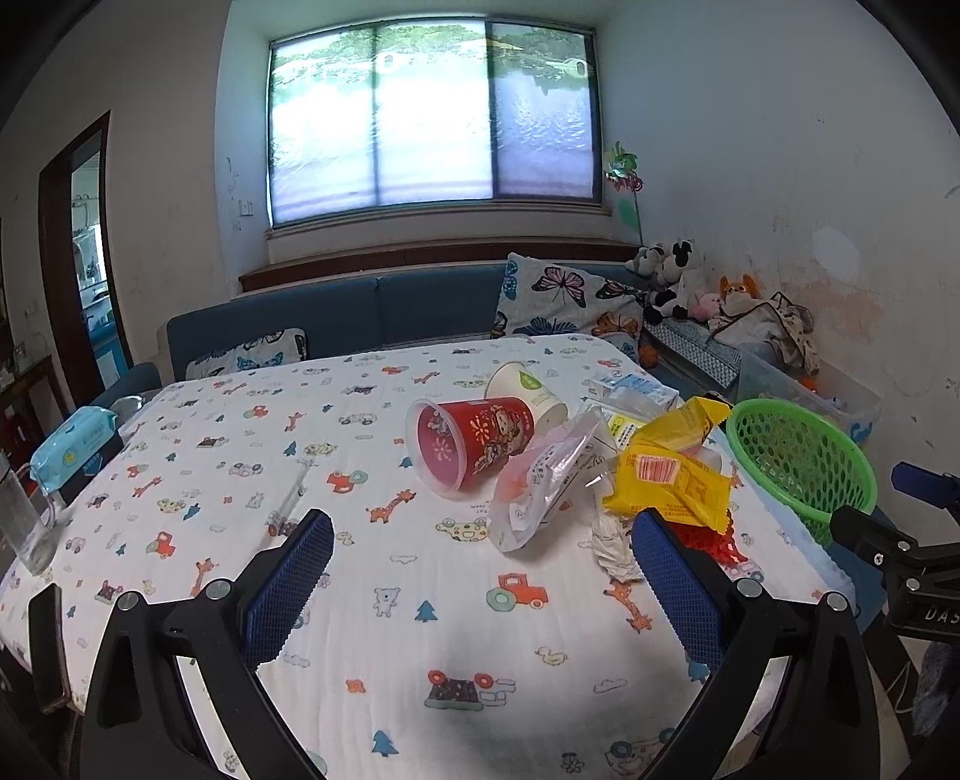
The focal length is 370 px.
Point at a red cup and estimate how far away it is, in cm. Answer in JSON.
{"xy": [458, 440], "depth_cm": 30.8}
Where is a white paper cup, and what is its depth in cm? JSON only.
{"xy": [511, 380], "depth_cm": 42.0}
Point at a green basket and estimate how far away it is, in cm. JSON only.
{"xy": [774, 434], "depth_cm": 46.6}
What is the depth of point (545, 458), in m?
0.25
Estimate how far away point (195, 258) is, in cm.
122.7
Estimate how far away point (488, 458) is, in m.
0.35
